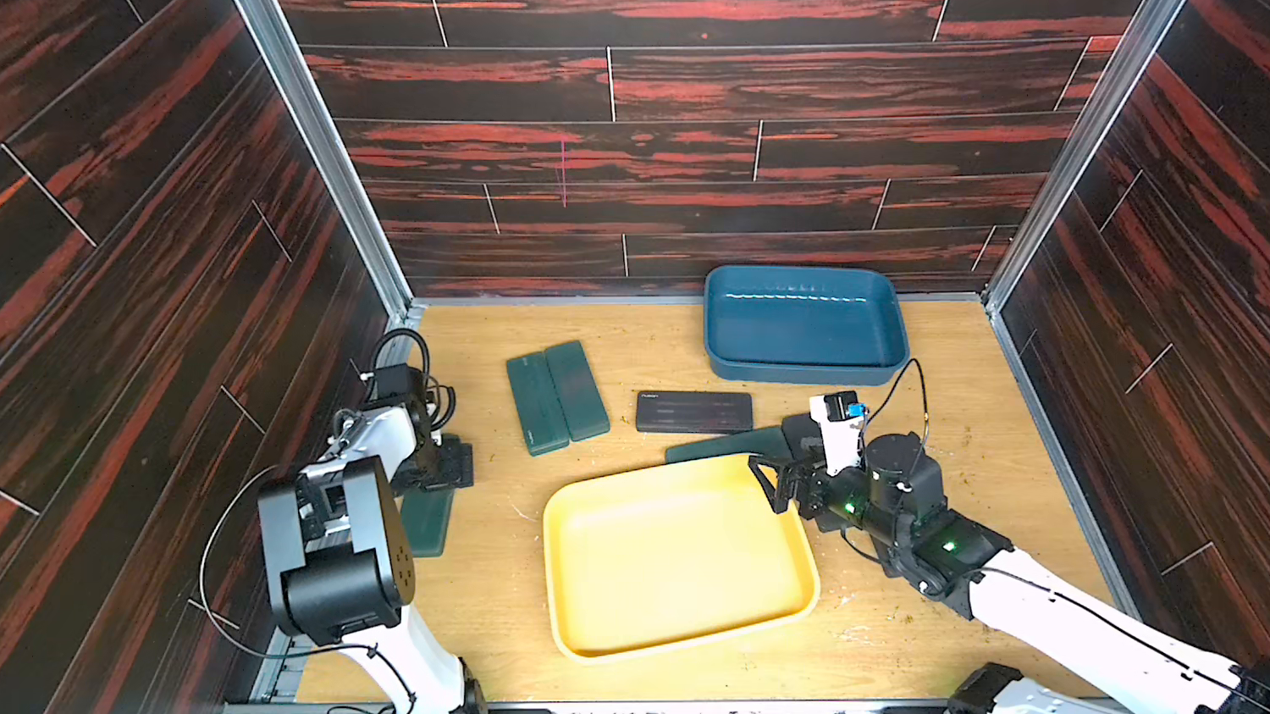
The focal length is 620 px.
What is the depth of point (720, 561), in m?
0.884
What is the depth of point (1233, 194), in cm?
73.1
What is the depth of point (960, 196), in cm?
107.5
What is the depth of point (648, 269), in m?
1.196
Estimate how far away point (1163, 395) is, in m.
0.832
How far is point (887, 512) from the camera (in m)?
0.628
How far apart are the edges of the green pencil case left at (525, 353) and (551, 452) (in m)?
0.199
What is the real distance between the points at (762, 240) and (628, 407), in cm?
39.4
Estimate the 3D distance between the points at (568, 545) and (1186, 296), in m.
0.887
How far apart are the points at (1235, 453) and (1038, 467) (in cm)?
28.5
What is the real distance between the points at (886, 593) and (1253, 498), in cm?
43.0
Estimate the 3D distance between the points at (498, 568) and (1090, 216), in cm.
106.4
